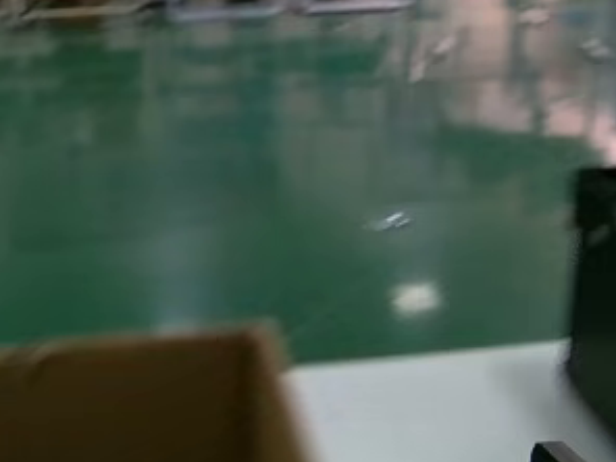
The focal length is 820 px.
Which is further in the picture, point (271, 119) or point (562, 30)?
point (562, 30)

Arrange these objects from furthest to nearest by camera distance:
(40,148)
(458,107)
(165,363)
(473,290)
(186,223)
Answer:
(458,107)
(40,148)
(186,223)
(473,290)
(165,363)

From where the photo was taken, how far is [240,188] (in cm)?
311.4

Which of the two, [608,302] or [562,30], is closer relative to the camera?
[608,302]

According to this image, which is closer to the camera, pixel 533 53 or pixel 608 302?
pixel 608 302

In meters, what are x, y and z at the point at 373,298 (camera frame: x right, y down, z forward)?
(0.178, 0.184, 2.374)

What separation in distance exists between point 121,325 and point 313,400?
1.70 metres

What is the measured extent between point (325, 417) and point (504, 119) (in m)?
3.50

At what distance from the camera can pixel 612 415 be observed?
0.57m

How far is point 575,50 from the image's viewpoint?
5.16 m

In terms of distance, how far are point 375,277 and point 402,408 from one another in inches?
74.16

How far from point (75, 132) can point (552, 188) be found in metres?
2.07

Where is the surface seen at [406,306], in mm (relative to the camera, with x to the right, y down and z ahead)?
(265, 202, 2331)

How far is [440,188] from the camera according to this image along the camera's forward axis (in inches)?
123.08

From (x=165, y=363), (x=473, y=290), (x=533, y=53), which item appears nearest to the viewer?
(x=165, y=363)

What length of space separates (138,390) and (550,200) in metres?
2.80

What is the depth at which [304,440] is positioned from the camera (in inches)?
12.14

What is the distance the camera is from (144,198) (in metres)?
3.02

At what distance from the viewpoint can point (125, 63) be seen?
4.93m

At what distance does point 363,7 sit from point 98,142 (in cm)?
359.6

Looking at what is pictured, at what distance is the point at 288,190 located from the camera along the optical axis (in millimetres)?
3118

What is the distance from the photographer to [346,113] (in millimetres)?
3982

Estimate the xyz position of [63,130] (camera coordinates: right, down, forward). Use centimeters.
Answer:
(-115.0, -47.1, 373.0)
